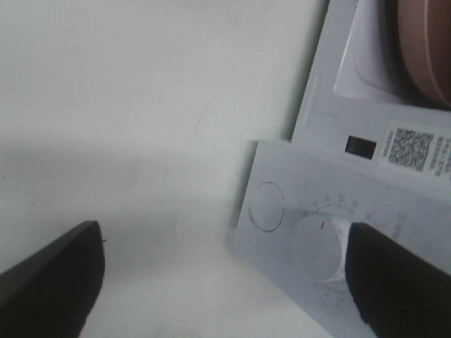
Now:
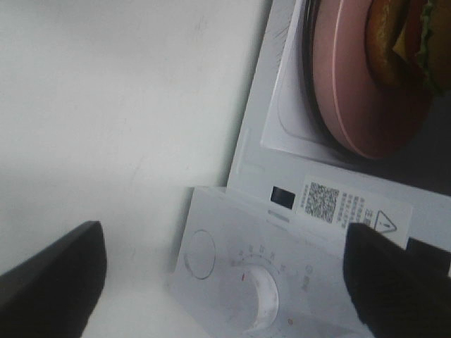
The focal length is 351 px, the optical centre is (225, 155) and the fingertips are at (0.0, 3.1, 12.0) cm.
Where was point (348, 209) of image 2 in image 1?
[444, 155]
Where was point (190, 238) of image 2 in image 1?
[255, 191]
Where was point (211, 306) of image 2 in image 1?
[280, 258]
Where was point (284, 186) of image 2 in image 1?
[362, 134]
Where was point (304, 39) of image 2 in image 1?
out of view
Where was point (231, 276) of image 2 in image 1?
[306, 225]
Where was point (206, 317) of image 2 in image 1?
[275, 269]
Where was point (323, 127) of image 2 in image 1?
[402, 76]
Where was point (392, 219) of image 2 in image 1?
out of view
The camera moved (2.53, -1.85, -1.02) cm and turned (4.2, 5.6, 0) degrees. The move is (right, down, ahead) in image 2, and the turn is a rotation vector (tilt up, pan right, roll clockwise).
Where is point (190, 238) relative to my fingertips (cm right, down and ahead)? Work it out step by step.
Match in image 1: (255, 191)
Lens distortion: small
Without the rotation = (255, 191) rotated by (-4.2, -5.6, 0) degrees = (221, 217)
Parallax in x = 221 - 190 = 31 px
Pixels from centre = 221 - 225 = -4 px
Depth = (focal length × move right - pixels from centre × move ahead) / parallax = (351 × 2.53 - (-4) × (-1.02)) / 31 = (888.03 - 4.08) / 31 = 883.95 / 31 = 28.5 cm
Right of the camera = (x - centre x) × depth / focal length = (190 - 225) × 28.5 / 351 = -2.8 cm
Down from the camera = (y - centre y) × depth / focal length = (238 - 155) × 28.5 / 351 = 6.7 cm
From the fingertips = (right, down, depth) - fingertips = (-2.8, 6.7, 28.5) - (0.0, 3.1, 12.0) = (-2.8, 3.6, 16.5) cm
Would the fingertips close on that exact spot? no
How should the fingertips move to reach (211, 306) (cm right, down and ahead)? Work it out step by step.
Match in image 1: (280, 258)
Lens distortion: small
Without the rotation = (280, 258) rotated by (-4.2, -5.6, 0) degrees = (246, 285)
Parallax in x = 246 - 211 = 35 px
Pixels from centre = 246 - 225 = 21 px
Depth = (focal length × move right - pixels from centre × move ahead) / parallax = (351 × 2.53 - 21 × (-1.02)) / 35 = (888.03 - (-21.42)) / 35 = 909.45 / 35 = 26.0 cm
Right of the camera = (x - centre x) × depth / focal length = (211 - 225) × 26.0 / 351 = -1.0 cm
Down from the camera = (y - centre y) × depth / focal length = (306 - 155) × 26.0 / 351 = 11.2 cm
From the fingertips = (right, down, depth) - fingertips = (-1.0, 11.2, 26.0) - (0.0, 3.1, 12.0) = (-1.0, 8.1, 14.0) cm
Would the fingertips close on that exact spot? no
